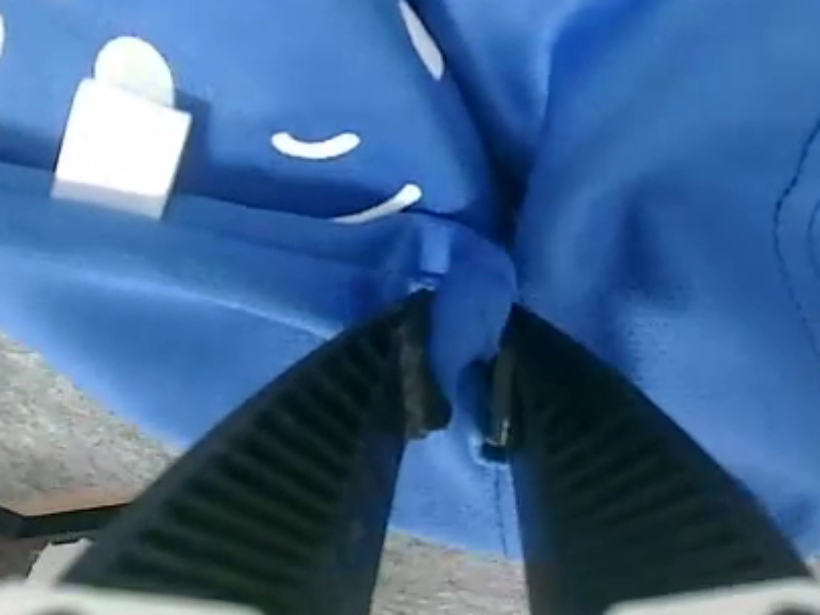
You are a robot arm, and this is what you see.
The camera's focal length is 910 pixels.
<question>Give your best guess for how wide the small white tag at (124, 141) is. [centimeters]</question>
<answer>1.5 cm</answer>
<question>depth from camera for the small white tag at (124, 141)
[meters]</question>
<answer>0.123 m</answer>
